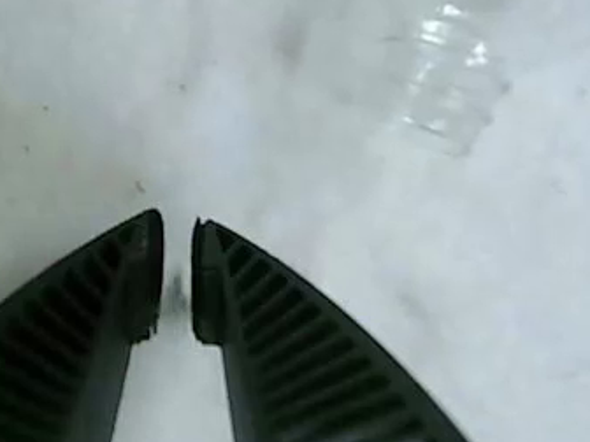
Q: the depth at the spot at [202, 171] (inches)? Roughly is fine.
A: about 6 in
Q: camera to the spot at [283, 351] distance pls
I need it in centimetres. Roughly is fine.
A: about 10 cm
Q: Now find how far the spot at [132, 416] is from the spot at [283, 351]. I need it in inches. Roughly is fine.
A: about 2 in
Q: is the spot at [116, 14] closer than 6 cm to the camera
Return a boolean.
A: false
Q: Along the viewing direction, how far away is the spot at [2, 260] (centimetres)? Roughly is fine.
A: about 13 cm
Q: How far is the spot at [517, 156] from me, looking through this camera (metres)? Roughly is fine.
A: about 0.15 m
